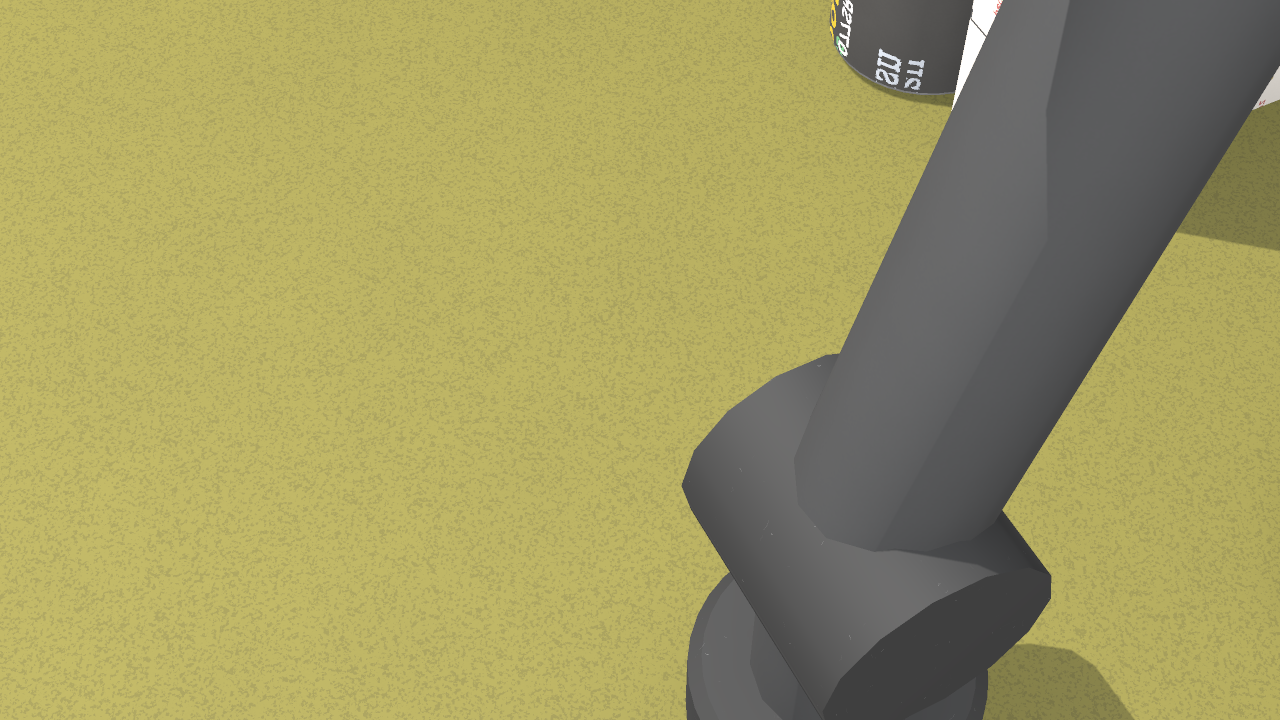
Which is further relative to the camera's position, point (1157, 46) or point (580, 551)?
point (580, 551)

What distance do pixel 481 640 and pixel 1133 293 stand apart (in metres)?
0.256

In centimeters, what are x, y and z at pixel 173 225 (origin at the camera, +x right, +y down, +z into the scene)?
(-17.1, -4.9, 63.0)

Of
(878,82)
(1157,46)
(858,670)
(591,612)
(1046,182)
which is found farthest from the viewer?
(878,82)

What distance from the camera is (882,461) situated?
0.379 meters

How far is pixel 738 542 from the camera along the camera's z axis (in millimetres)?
422

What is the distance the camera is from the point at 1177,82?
296mm

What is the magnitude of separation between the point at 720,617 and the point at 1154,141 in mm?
231

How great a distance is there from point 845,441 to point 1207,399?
245 millimetres

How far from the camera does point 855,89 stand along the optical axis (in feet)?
2.195

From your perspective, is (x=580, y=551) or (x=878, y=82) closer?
(x=580, y=551)

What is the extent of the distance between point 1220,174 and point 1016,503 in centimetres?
17.2

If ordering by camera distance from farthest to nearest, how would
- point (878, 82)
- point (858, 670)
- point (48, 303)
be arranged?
point (878, 82)
point (48, 303)
point (858, 670)

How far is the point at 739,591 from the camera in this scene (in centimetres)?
50.0

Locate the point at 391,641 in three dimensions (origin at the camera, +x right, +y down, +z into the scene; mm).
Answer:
(-77, 87, 530)

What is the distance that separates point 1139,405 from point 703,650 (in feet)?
0.620

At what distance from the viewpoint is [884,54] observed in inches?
25.65

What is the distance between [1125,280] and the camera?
335 mm

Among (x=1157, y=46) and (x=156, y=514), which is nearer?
(x=1157, y=46)

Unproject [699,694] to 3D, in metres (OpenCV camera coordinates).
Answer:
(0.017, 0.094, 0.483)

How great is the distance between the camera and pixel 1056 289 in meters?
0.333

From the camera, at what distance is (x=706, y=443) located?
1.407 feet

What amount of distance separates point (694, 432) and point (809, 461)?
0.570 feet
